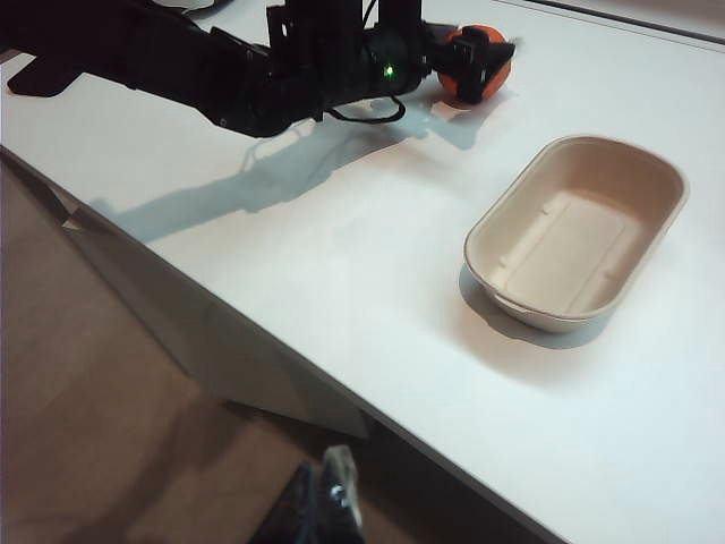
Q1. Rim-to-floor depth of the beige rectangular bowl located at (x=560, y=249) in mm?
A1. approx. 48 millimeters

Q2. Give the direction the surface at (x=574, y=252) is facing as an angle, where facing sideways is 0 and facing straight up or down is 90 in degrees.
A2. approx. 89°

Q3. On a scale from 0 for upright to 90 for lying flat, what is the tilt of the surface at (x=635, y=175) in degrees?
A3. approx. 20°

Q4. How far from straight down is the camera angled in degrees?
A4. approx. 38°

